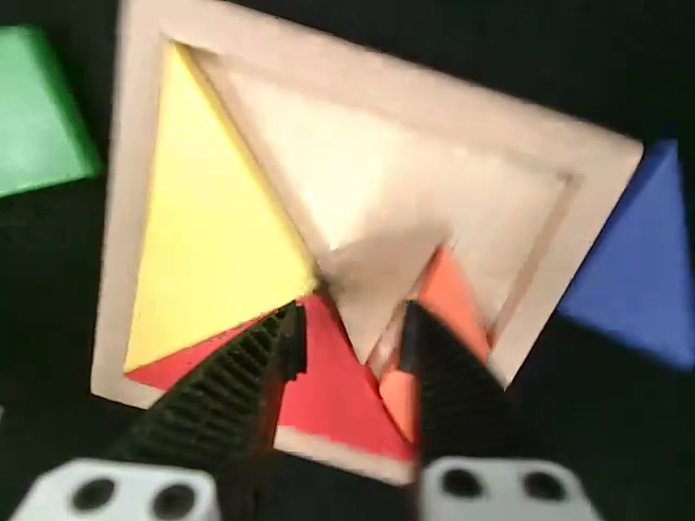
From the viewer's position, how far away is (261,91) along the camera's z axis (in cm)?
12.3

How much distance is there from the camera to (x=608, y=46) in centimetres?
11.7

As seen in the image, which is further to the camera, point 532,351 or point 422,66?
point 532,351

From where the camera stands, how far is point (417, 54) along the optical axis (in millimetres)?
120

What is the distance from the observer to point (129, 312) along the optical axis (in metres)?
0.150

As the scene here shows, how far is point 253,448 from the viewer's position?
86mm

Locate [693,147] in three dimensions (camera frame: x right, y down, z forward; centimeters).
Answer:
(8.9, -2.7, 12.5)

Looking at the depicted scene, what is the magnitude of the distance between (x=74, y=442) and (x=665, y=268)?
200 millimetres

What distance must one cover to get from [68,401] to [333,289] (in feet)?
0.339

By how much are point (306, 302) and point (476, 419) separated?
67 millimetres

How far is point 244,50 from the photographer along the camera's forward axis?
4.61 inches

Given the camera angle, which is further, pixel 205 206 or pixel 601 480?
pixel 601 480

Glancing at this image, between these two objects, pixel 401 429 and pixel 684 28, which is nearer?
pixel 684 28

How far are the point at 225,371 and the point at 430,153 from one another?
74mm

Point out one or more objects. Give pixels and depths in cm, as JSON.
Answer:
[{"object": "red triangle", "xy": [325, 381], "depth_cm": 15.7}, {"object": "yellow triangle", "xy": [217, 251], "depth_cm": 13.9}, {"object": "square wooden tray", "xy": [140, 163], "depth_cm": 13.1}]

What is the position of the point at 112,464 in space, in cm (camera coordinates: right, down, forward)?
(-3.6, 3.3, 7.8)

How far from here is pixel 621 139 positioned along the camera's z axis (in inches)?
4.85

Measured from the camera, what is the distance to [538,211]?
0.437 ft
